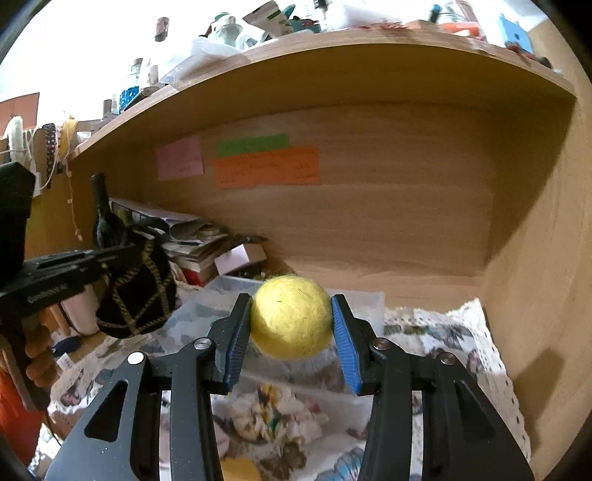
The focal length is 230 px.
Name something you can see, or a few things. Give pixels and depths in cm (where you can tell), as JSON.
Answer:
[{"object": "yellow felt ball", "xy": [291, 317], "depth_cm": 10.1}, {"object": "clear plastic bin", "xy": [361, 308]}, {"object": "yellow sponge", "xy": [241, 470]}, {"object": "butterfly cloth", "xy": [463, 355], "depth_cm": 21.4}, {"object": "floral scrunchie", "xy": [274, 414], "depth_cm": 16.4}, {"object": "pouch", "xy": [137, 292], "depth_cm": 17.2}]

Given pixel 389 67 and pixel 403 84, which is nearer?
pixel 389 67

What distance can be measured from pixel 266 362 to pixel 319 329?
15.8 cm

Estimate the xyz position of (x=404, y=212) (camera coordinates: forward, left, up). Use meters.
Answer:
(0.339, -0.188, 0.055)

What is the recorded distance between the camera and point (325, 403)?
6.20 inches

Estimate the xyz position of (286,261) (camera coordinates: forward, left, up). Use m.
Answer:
(0.447, 0.007, -0.032)

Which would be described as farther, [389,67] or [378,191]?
[378,191]

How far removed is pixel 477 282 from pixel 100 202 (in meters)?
0.699

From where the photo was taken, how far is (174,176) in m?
0.458

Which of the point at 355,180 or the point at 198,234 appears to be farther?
the point at 198,234

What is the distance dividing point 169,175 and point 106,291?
15.54 inches

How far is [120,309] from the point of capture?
0.161 m

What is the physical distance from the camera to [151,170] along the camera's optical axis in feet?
1.556

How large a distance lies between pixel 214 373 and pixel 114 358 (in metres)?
0.337

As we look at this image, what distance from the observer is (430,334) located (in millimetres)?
262

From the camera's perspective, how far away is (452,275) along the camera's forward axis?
13.51 inches

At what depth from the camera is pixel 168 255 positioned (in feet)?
1.233

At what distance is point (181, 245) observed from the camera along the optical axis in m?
0.375
